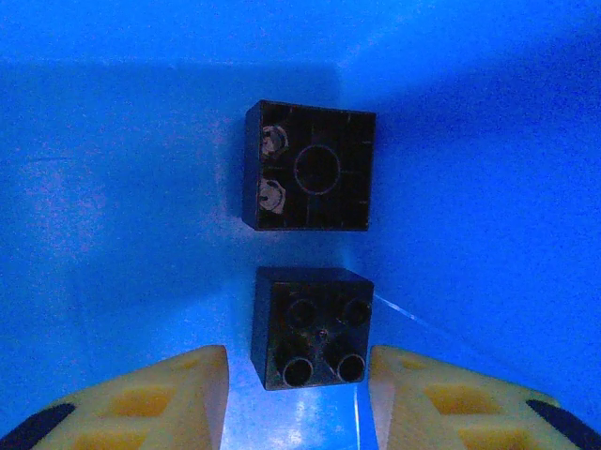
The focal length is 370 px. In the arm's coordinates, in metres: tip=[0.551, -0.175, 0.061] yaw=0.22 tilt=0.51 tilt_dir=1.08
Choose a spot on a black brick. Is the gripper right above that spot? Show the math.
Black brick: pixel (312, 326)
Going straight down, the gripper lands at: (286, 351)
Offset right in the picture ≈ 0.008 m
Offset up in the picture ≈ 0.006 m
Picture right, in the arm's axes = (cos(yaw), sin(yaw)) = (cos(0.22), sin(0.22)) = (0.976, 0.218)
Picture up, in the arm's axes = (-sin(yaw), cos(yaw)) = (-0.218, 0.976)
Move = offset right × picture right + offset up × picture up = 0.008 × (0.976, 0.218) + 0.006 × (-0.218, 0.976) = (0.006, 0.008) m
Goal = tip + move = (0.551, -0.175) + (0.006, 0.008) = (0.557, -0.167) m
Distance to move = √(0.006² + 0.008²) = 0.010 m
Lined up (within 0.02 m)? 0.010 < 0.02, so yes
